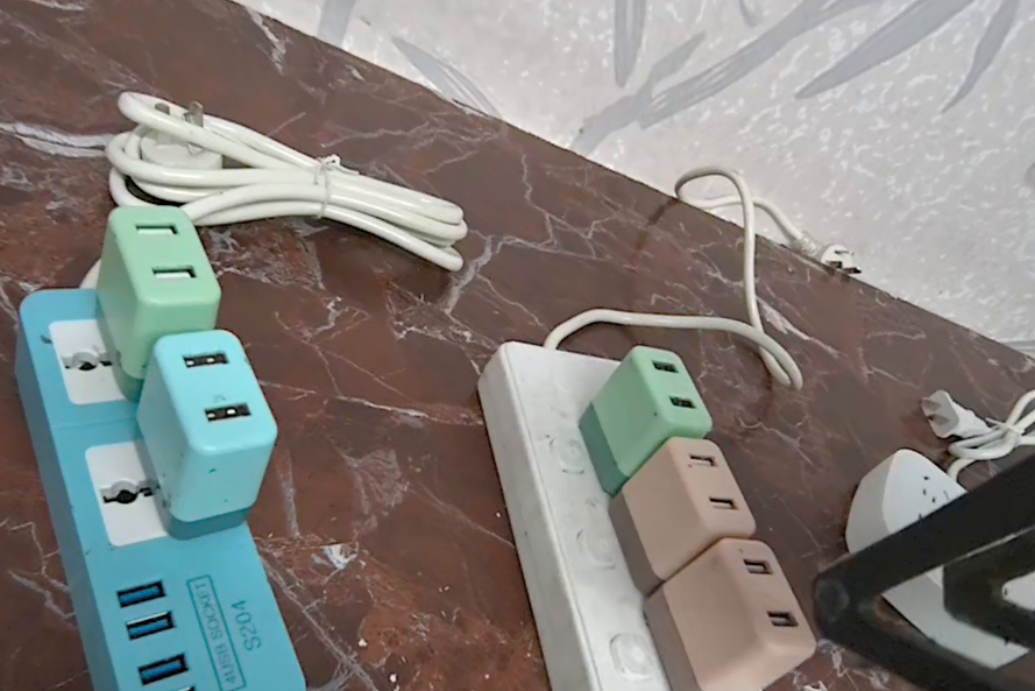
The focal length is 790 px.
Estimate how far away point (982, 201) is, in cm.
65.5
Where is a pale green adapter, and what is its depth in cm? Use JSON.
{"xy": [158, 279], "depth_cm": 23.5}
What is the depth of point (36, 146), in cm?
35.8
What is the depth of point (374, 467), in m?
0.328
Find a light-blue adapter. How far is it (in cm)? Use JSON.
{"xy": [206, 428], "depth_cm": 21.2}
